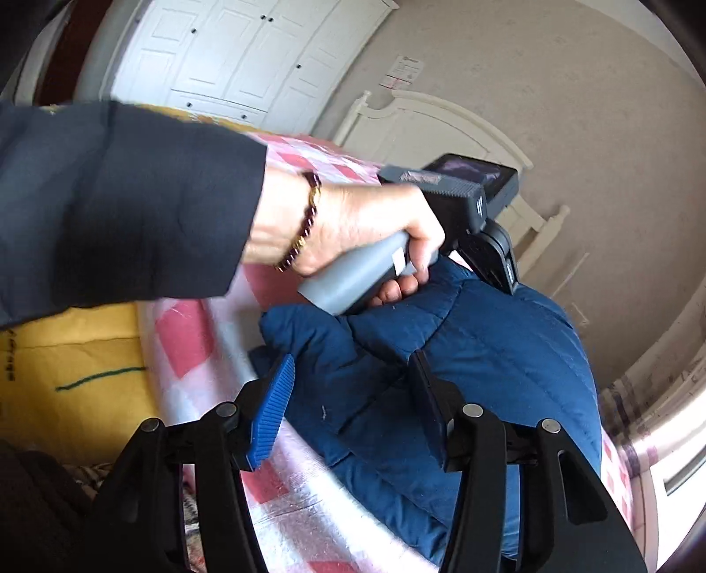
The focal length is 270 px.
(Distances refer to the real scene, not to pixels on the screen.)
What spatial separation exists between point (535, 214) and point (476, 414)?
1315 mm

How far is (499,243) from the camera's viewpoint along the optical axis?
18.1 cm

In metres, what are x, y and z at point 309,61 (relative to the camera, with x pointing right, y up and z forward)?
(-0.347, 1.817, 1.536)

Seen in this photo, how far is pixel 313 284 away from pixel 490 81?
1733 millimetres

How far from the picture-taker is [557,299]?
103.1cm

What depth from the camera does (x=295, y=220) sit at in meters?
0.135

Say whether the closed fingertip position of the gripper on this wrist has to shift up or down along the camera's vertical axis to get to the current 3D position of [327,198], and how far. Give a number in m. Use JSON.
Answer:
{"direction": "up", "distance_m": 0.088}

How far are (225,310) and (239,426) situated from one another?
16.3cm

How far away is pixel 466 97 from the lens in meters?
1.201

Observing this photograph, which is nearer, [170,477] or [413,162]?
[170,477]

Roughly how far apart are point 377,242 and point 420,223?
30mm

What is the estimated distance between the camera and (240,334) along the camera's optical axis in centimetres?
20.0

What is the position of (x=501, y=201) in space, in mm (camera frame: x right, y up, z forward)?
(134, 84, 212)

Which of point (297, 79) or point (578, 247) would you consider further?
point (297, 79)

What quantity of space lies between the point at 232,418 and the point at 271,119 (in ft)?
7.623

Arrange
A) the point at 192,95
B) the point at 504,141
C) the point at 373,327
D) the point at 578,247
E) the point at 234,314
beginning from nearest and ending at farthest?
the point at 373,327 < the point at 234,314 < the point at 578,247 < the point at 504,141 < the point at 192,95

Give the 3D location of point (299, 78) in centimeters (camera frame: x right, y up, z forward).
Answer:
(-42.9, 169.4, 162.0)

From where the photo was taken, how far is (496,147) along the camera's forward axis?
1.109 meters

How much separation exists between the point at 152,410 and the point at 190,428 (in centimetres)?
27.4

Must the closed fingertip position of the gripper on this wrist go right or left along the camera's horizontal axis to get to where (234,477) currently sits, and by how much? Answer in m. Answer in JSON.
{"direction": "left", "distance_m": 0.029}

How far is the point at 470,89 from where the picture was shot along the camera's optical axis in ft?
3.853

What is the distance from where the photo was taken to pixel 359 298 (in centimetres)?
17.9

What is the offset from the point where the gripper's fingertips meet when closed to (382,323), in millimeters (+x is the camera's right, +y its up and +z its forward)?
(16, 19, 31)

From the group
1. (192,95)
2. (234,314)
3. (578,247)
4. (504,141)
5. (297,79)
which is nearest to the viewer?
(234,314)

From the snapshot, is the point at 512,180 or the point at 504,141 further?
the point at 504,141

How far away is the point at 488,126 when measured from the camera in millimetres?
1103

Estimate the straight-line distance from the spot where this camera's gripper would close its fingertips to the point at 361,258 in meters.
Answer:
0.071
